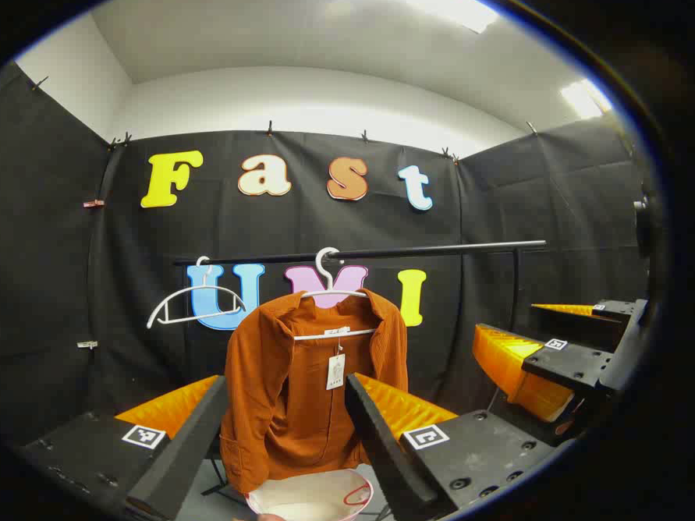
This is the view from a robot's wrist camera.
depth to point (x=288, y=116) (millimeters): 1114
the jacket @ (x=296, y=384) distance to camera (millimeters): 496
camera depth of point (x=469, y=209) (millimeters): 1245
